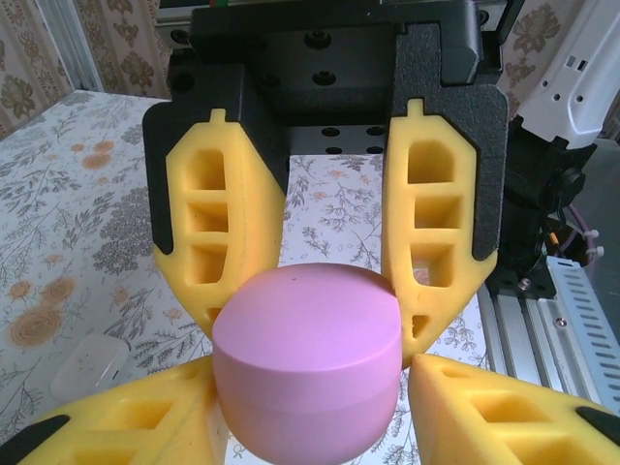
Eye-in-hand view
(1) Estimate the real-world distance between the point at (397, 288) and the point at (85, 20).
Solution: ~859 mm.
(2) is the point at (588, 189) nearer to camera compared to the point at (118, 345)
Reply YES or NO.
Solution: NO.
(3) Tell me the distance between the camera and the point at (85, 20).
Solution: ~699 mm.
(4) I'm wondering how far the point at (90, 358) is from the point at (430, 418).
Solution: ~327 mm.
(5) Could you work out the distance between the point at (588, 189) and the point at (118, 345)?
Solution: ~652 mm.
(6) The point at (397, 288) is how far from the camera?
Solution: ~90 mm.
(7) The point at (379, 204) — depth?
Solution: ~510 mm.
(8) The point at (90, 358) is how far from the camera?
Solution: ~315 mm.
